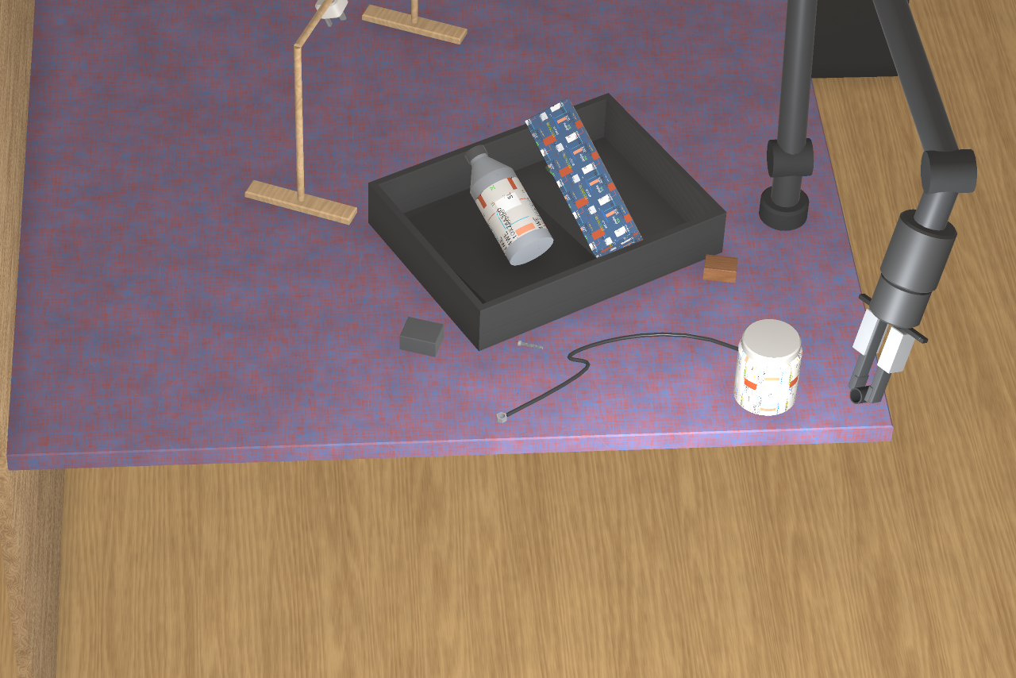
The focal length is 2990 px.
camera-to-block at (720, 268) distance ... 414 cm
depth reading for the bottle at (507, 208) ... 408 cm
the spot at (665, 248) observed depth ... 412 cm
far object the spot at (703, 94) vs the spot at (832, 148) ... the spot at (832, 148)
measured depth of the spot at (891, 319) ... 367 cm
